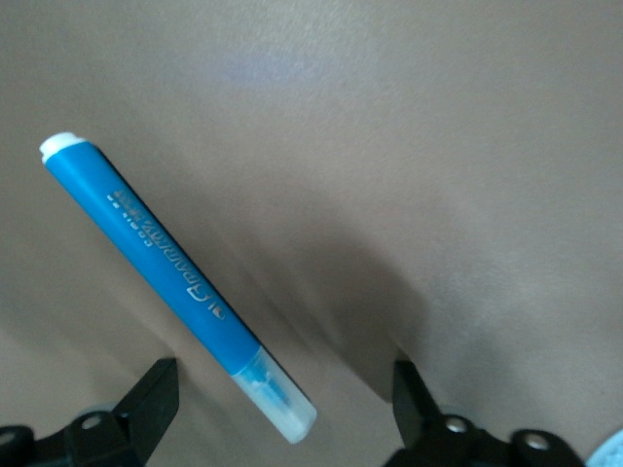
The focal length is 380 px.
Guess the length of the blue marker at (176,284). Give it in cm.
13.3
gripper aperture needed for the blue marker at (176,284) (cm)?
1.5
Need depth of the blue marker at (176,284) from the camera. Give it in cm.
12.7
